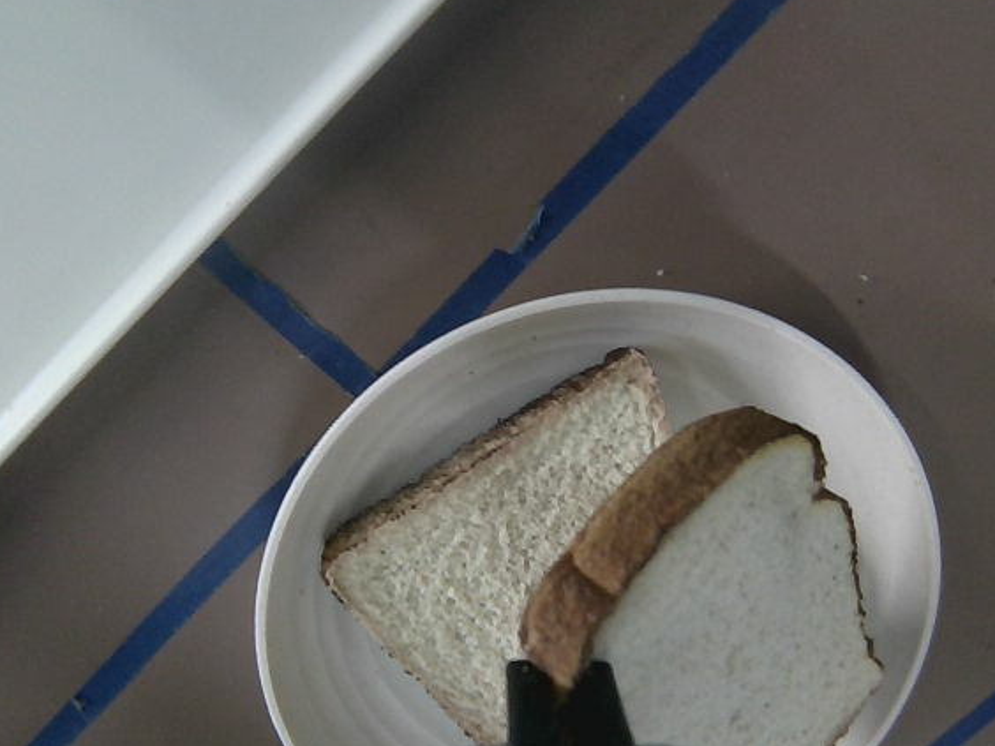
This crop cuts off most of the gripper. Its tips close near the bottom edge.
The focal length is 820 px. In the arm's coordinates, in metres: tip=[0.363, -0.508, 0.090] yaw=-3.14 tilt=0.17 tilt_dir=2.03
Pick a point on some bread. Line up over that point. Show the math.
Bread: at (436, 566)
Going straight down, the gripper lands at: (519, 552)
Offset right in the picture: about -0.023 m
Offset up in the picture: about -0.003 m
Picture right, in the arm's axes = (cos(yaw), sin(yaw)) = (cos(-3.14), sin(-3.14)) = (-1.000, -0.002)
Picture up, in the arm's axes = (-sin(yaw), cos(yaw)) = (0.002, -1.000)
Move = offset right * picture right + offset up * picture up = -0.023 * (-1.000, -0.002) + (-0.003) * (0.002, -1.000) = (0.023, 0.003) m
New position = tip + move = (0.363, -0.508) + (0.023, 0.003) = (0.386, -0.505) m
Length of the move = sqrt(0.023^2 + 0.003^2) = 0.023 m
Lined up already (within 0.02 m)? 0.023 >= 0.02, so no
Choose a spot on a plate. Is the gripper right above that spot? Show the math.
Plate: at (355, 720)
Going straight down, the gripper lands at: (519, 552)
Offset right in the picture: about -0.050 m
Offset up in the picture: about -0.057 m
Picture right, in the arm's axes = (cos(yaw), sin(yaw)) = (cos(-3.14), sin(-3.14)) = (-1.000, -0.002)
Picture up, in the arm's axes = (-sin(yaw), cos(yaw)) = (0.002, -1.000)
Move = offset right * picture right + offset up * picture up = -0.050 * (-1.000, -0.002) + (-0.057) * (0.002, -1.000) = (0.050, 0.057) m
New position = tip + move = (0.363, -0.508) + (0.050, 0.057) = (0.413, -0.451) m
Length of the move = sqrt(0.050^2 + 0.057^2) = 0.076 m
Lined up (within 0.02 m)? 0.076 >= 0.02, so no
